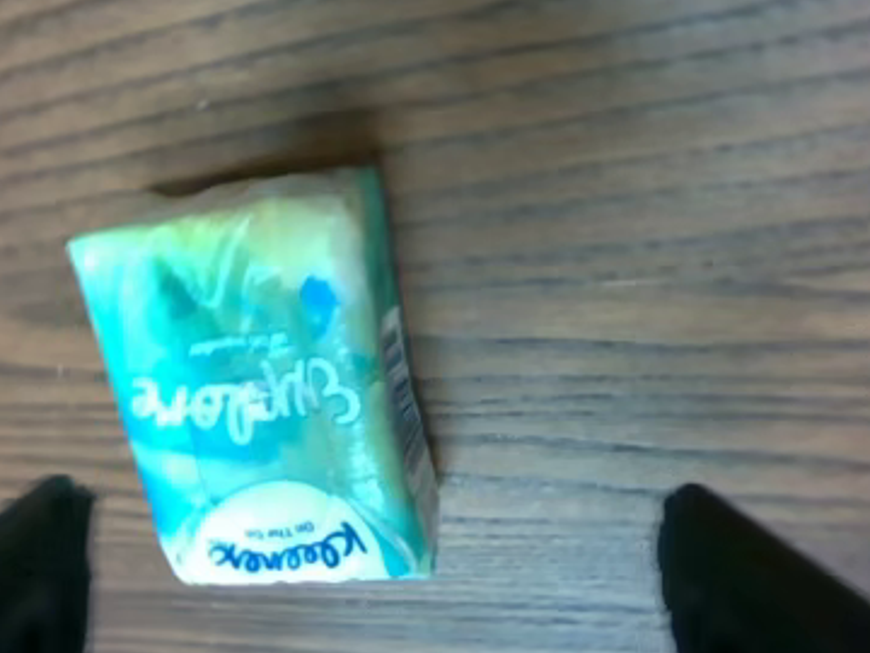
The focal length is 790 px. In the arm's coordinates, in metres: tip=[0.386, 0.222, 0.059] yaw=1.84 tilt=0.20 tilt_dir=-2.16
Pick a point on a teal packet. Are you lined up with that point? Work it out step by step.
Teal packet: at (240, 289)
Going straight down, the gripper lands at: (441, 323)
Error right in the image: about -0.031 m
Error up in the image: about 0.015 m
Image right, in the arm's axes = (cos(yaw), sin(yaw)) = (cos(1.84), sin(1.84)) = (-0.266, 0.964)
Image up, in the arm's axes = (-sin(yaw), cos(yaw)) = (-0.964, -0.266)
Move = error right * image right + error up * image up = -0.031 * (-0.266, 0.964) + 0.015 * (-0.964, -0.266) = (-0.006, -0.034) m
Target = tip + move = (0.386, 0.222) + (-0.006, -0.034) = (0.380, 0.188) m
Distance to move = sqrt((-0.006)^2 + (-0.034)^2) = 0.035 m
Lined up (within 0.02 m)? 0.035 >= 0.02, so no
